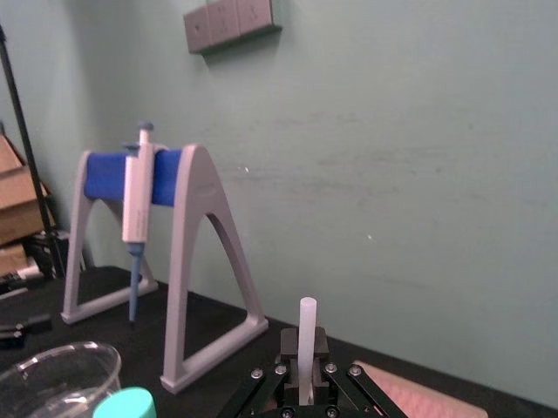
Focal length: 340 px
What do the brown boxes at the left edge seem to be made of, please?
Cardboard

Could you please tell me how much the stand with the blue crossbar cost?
Can't tell from the photo

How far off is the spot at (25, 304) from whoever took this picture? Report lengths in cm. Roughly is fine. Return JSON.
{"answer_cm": 65}

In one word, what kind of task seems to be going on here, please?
Pipetting

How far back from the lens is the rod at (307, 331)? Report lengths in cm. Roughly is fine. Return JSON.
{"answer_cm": 15}

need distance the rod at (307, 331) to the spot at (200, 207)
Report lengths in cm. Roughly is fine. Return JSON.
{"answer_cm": 27}

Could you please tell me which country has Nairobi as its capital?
Nairobi is the capital of Kenya.

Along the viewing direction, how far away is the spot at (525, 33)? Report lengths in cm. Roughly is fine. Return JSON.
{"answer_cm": 47}

